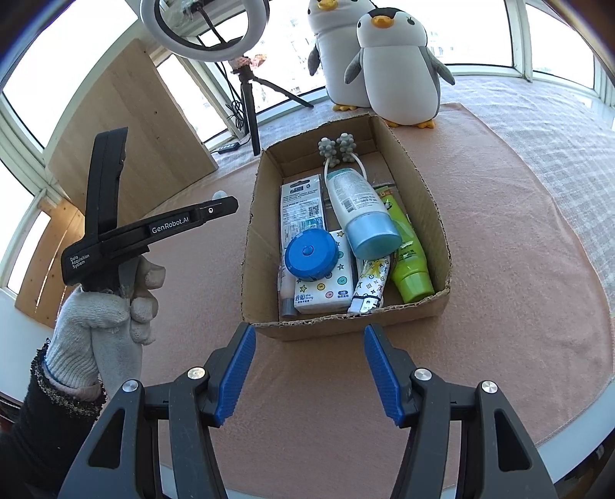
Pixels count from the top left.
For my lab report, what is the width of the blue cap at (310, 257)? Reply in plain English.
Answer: 4.8cm
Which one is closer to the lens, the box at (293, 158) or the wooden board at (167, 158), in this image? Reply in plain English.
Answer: It looks like the box is nearer.
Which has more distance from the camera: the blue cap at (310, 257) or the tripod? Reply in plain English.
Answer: I think the tripod.
